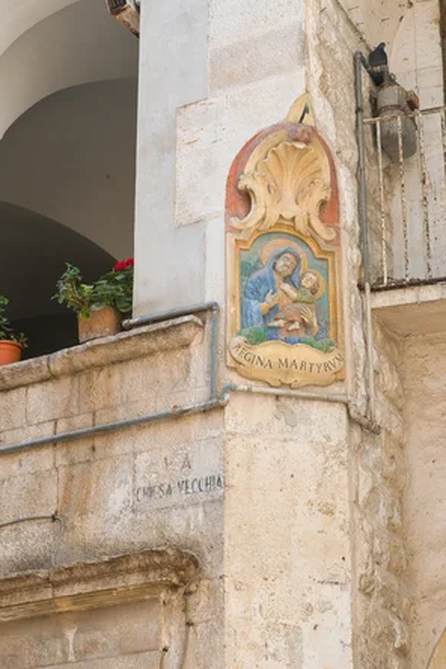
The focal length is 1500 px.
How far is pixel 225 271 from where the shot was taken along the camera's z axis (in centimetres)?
770

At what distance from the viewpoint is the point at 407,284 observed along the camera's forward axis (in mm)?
7941

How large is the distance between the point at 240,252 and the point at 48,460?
1474mm

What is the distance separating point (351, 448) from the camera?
7483 millimetres

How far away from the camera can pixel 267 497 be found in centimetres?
720

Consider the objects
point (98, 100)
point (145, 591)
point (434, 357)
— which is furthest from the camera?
point (98, 100)

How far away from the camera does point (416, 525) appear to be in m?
8.07

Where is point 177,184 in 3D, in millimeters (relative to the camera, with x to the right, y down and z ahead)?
(-249, -812, 8098)

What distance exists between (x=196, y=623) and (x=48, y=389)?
166 cm

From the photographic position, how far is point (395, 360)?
27.3 ft

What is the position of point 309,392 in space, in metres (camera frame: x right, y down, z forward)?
(0.43, 0.29, 7.46)

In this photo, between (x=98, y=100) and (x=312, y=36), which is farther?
(x=98, y=100)

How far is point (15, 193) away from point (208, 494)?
5810 millimetres

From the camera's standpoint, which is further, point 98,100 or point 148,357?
point 98,100

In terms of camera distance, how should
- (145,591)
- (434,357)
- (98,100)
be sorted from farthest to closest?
1. (98,100)
2. (434,357)
3. (145,591)

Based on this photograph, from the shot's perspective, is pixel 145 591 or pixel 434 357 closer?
pixel 145 591

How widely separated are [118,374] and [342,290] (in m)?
1.24

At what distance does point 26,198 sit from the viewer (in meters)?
12.5

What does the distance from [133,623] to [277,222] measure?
219 cm

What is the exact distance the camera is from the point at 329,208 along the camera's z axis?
7.96m

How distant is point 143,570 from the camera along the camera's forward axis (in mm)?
7039

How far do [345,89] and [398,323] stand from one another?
1.39 metres

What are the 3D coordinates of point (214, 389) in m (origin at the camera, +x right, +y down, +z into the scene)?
(-0.04, 0.27, 7.39)
